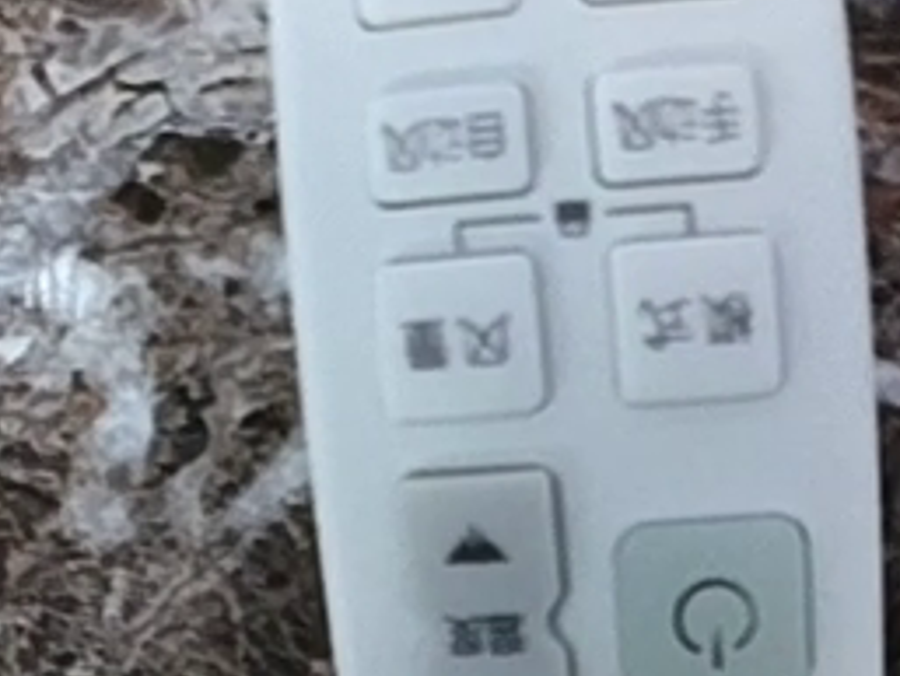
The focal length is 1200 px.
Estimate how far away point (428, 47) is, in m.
0.068
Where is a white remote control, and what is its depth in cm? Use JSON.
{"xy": [569, 141], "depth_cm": 6.8}
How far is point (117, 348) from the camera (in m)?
0.094
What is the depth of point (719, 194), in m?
0.068
